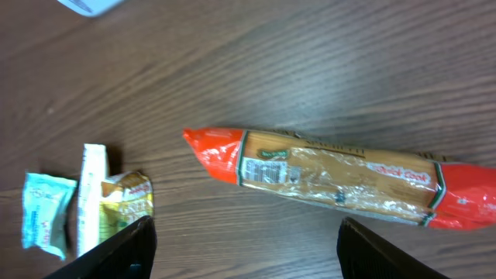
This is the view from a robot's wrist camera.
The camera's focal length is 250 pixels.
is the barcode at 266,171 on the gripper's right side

Yes.

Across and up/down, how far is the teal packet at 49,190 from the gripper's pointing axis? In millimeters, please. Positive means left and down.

(290, 149)

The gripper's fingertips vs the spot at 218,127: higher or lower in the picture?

Lower.

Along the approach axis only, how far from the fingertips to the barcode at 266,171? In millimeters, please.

140

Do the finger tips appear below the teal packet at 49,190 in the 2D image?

Yes.

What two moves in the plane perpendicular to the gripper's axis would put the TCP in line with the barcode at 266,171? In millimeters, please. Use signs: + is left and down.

(-19, 62)

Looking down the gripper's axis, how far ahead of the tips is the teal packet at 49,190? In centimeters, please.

22.6

